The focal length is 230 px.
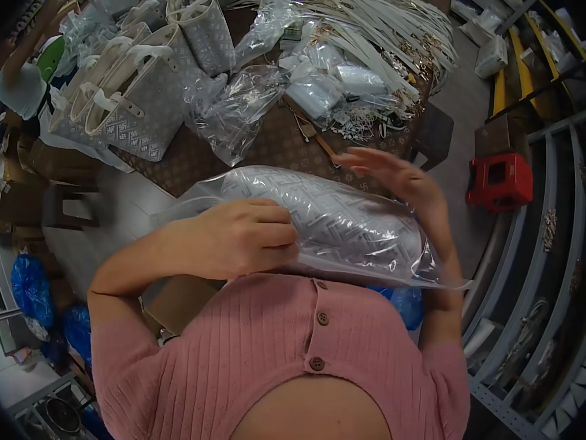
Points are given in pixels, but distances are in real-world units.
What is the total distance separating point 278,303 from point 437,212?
25.3 centimetres

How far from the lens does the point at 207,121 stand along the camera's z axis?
0.563 metres

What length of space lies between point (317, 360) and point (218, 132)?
56.3cm

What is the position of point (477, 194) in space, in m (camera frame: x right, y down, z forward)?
(1.298, -0.183, 1.182)

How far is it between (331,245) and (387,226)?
2.92 inches

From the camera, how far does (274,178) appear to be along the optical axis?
28.5cm

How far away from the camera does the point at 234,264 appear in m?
0.168

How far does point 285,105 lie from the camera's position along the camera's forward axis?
0.582 meters

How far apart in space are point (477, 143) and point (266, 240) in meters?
1.823

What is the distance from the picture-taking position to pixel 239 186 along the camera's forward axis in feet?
0.867

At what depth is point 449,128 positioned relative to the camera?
844 mm

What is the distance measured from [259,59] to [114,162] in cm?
124.6

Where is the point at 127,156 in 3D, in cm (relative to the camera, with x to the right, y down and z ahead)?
(-55.1, -21.2, 57.8)

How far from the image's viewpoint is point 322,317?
0.193 meters

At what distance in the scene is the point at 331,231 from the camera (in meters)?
0.254

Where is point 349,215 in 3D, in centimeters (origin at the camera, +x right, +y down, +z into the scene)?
(6.6, -0.6, 26.0)

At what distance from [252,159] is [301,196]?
354 mm

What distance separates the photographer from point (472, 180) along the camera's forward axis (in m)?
1.242
